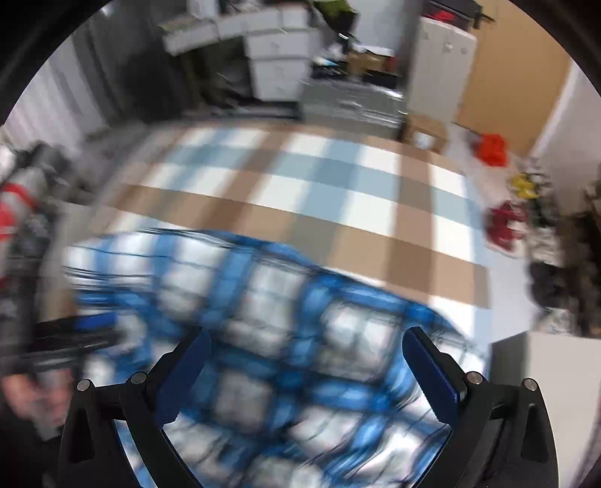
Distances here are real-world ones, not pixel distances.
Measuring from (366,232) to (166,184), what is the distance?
324 mm

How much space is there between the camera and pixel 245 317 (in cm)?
19.6

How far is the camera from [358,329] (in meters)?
0.187

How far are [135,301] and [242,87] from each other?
136.5 centimetres

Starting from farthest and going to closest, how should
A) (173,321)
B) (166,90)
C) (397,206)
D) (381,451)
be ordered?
1. (166,90)
2. (397,206)
3. (173,321)
4. (381,451)

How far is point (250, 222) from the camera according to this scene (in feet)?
0.899

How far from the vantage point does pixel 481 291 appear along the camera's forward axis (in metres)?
0.206

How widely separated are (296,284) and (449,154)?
1.183 m

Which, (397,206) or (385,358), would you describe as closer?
(385,358)

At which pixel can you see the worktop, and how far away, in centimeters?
[301,188], 30.0 centimeters

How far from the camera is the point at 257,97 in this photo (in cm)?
105.3

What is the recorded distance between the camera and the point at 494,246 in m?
0.681

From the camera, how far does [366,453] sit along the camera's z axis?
0.464 feet

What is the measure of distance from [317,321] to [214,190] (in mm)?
239

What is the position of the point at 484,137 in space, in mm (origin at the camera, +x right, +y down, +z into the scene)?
(968, -675, 859)

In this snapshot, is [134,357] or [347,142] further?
[347,142]

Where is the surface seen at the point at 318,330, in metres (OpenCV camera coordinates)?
(0.009, 0.059, 0.191)

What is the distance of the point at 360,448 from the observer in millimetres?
145
